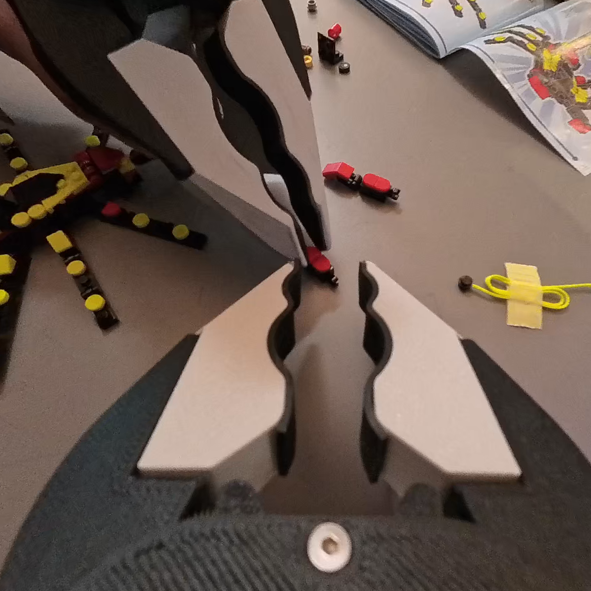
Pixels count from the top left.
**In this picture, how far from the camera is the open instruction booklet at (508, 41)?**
0.22 metres

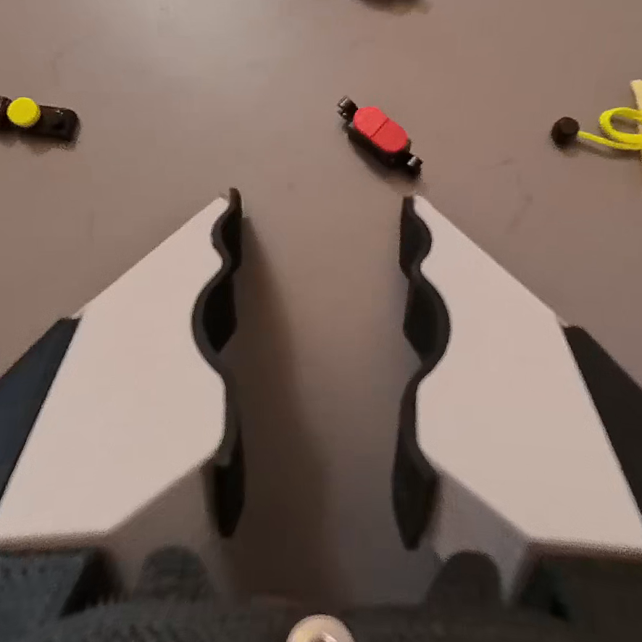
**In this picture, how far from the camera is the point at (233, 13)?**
0.16 metres

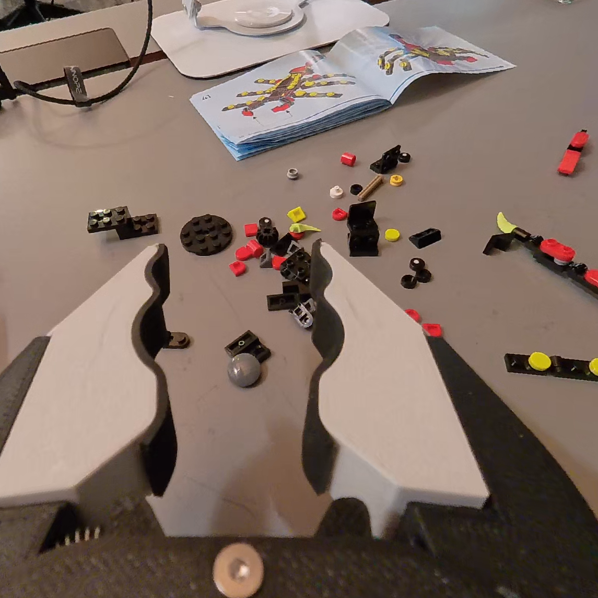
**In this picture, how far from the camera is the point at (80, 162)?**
0.30 metres

